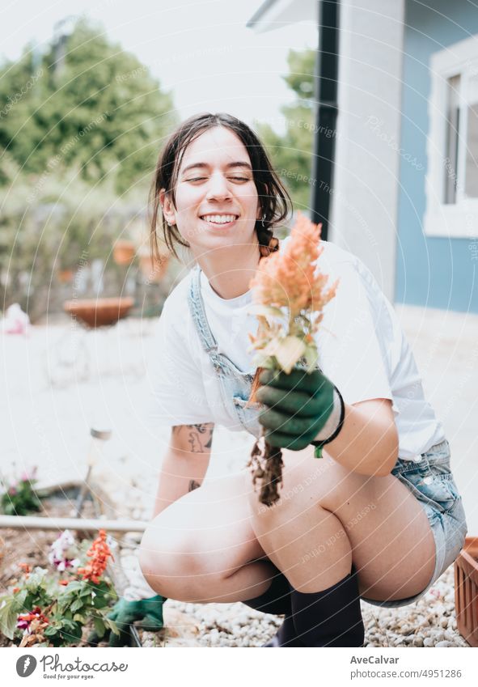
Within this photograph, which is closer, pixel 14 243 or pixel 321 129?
pixel 321 129

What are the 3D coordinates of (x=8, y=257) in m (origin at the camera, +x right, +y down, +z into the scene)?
(-1.41, -0.53, 4.49)

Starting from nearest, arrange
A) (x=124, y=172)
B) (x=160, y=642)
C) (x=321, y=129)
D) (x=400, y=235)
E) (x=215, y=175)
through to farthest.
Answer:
(x=215, y=175)
(x=160, y=642)
(x=321, y=129)
(x=400, y=235)
(x=124, y=172)

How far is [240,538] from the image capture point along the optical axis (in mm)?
1111

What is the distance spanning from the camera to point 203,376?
1.21 m

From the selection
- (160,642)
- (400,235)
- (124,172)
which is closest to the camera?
(160,642)

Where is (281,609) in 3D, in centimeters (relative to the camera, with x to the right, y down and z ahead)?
(7, 43, 119)

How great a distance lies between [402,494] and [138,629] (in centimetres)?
56

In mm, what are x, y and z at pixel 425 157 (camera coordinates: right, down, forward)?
(925, -925, 3645)

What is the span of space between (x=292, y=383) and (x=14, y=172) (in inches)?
154

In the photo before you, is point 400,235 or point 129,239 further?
point 129,239

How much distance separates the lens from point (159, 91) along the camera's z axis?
387 cm

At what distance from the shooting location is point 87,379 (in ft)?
12.4

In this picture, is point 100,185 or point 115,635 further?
point 100,185

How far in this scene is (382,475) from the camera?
3.10ft

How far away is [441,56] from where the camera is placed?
10.4 feet

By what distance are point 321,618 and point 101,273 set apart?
330 centimetres

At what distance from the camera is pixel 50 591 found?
1229 millimetres

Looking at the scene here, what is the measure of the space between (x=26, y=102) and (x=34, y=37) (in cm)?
88

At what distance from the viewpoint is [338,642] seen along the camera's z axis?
3.58 ft

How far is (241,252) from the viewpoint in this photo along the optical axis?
1.13 m

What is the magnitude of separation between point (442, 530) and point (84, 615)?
2.00 ft

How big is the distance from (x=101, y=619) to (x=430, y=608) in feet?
2.05
